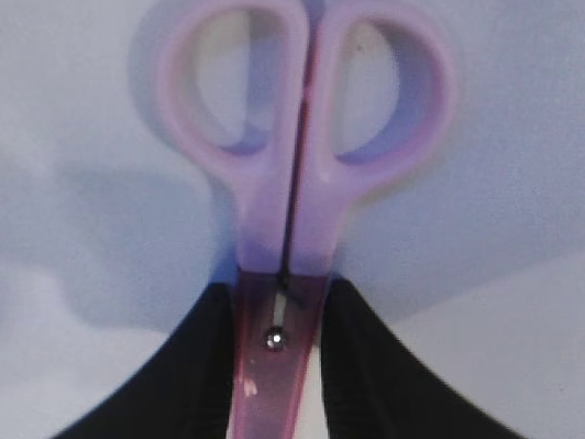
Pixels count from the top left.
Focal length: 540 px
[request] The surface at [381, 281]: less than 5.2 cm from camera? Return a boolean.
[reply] false
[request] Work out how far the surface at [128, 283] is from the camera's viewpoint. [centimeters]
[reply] 11.4 cm
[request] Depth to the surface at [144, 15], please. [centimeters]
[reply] 8.7 cm
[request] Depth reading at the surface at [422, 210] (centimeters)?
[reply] 10.9 cm
